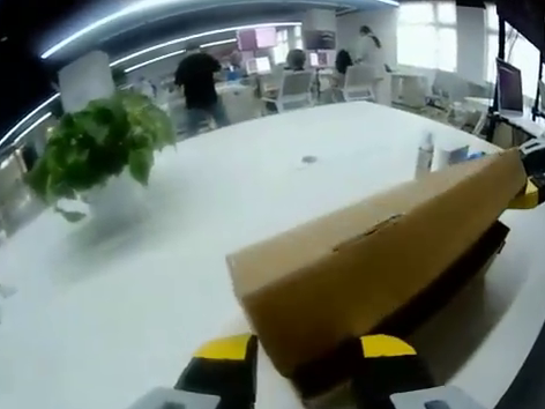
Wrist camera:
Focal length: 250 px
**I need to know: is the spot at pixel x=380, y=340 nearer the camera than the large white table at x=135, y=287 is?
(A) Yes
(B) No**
A

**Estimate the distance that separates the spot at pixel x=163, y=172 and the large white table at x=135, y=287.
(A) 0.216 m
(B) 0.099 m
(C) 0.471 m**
C

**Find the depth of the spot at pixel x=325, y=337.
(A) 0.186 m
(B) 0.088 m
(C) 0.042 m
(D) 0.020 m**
B

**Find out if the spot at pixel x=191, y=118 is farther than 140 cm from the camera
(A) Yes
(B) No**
A

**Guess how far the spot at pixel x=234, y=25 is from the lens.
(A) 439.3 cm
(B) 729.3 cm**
A

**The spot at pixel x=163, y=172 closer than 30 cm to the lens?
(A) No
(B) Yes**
A

